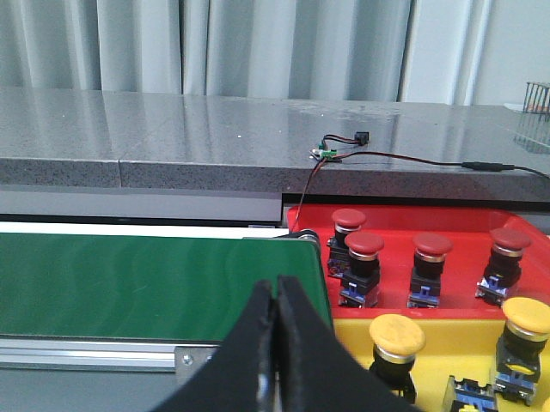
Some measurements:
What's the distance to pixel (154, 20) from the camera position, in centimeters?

107.3 centimeters

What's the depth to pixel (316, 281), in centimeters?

36.1 centimeters

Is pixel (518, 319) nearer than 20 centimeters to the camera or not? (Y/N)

N

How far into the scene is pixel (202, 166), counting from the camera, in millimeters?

571 millimeters

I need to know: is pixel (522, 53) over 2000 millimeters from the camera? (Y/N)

N

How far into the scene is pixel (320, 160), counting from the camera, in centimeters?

58.5 centimeters

